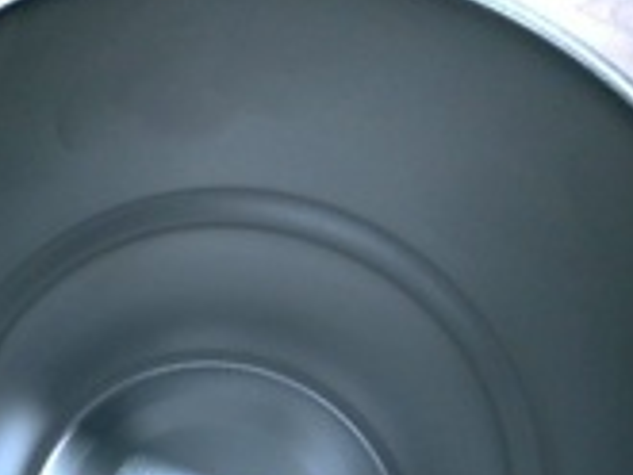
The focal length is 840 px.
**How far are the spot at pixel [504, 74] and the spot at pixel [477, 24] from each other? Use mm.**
5 mm.

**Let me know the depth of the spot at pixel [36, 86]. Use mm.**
72 mm.

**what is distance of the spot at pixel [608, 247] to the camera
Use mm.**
75 mm.

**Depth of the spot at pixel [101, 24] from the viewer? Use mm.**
72 mm.

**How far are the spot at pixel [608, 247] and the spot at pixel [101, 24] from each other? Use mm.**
47 mm.

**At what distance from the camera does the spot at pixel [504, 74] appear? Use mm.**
77 mm.

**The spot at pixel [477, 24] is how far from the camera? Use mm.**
76 mm.

